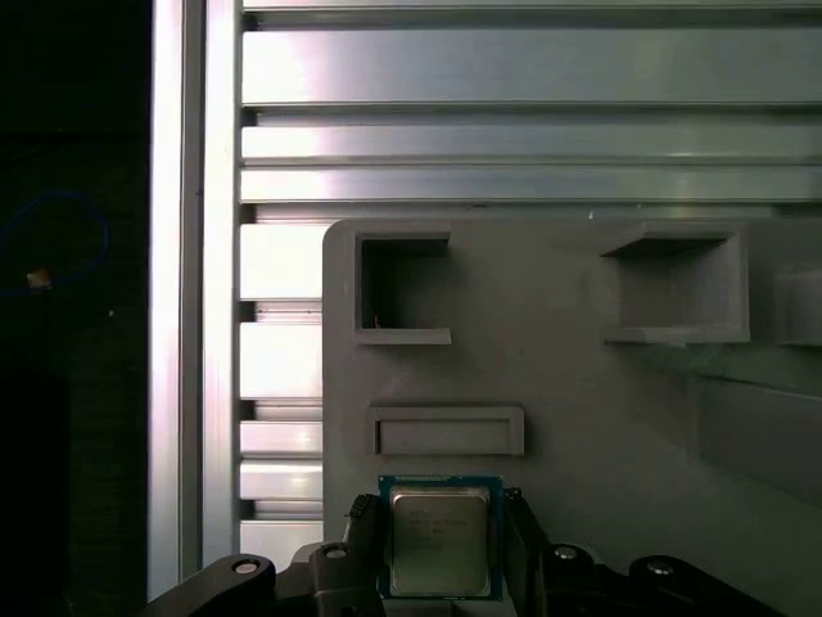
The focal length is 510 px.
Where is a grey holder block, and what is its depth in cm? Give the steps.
Location: (424, 431)
Edges: (369, 431), (523, 431)
Apparent span = 523 - 369 = 154 px
Real span ≈ 5.6 cm
Distance = focal length · real span / apparent span = 510 · 5.6 / 154 = 18.5 cm
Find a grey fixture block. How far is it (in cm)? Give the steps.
Location: (798, 288)
Edges: (798, 273), (798, 345)
Apparent span = 345 - 273 = 72 px
Real span ≈ 2.7 cm
Distance = focal length · real span / apparent span = 510 · 2.7 / 72 = 19.1 cm
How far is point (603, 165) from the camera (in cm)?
20.6
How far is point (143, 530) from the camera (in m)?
1.049
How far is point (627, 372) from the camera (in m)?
0.196
